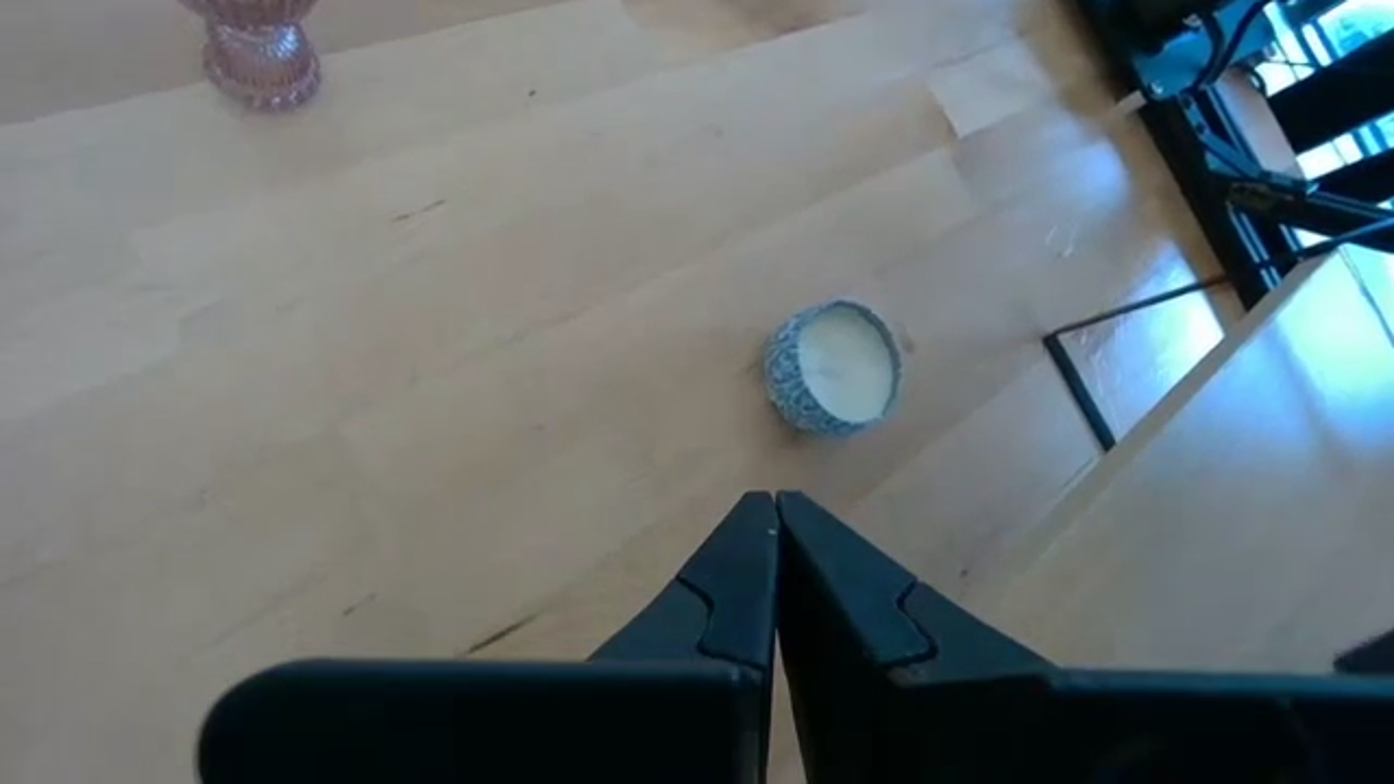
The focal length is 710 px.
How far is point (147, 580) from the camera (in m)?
0.229
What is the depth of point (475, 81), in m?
0.311
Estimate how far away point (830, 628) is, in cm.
7.1
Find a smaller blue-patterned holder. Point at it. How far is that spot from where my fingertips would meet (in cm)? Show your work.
Where the fingertips would meet: at (769, 522), depth ~ 11.0 cm
Smaller blue-patterned holder: at (835, 364), depth ~ 32.2 cm
Ahead = object depth - fingertip depth = 32.2 - 11.0 = 21.2 cm
Right of the fingertips ~ 5.0 cm
Down from the fingertips ~ -3.5 cm
Total distance = sqrt(ahead**2 + right**2 + down**2) = sqrt(21.2**2 + 5.0**2 + (-3.5)**2) = 22.1 cm
